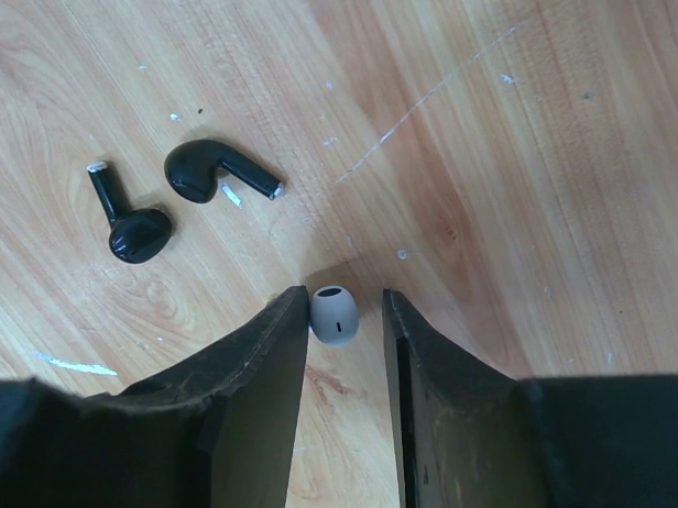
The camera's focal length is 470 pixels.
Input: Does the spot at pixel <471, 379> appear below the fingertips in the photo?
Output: yes
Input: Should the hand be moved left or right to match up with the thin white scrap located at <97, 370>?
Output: left
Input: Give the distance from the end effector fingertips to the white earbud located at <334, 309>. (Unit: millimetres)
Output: ~6 millimetres
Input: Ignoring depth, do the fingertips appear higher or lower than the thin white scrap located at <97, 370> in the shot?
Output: higher
